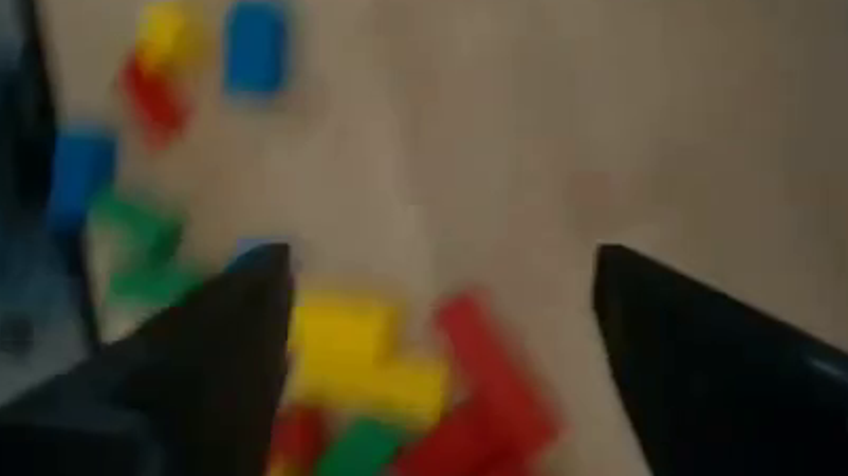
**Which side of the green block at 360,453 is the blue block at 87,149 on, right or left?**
Left.

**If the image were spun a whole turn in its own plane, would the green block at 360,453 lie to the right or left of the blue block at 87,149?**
Right.

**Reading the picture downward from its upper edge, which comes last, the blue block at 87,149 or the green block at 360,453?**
The green block.

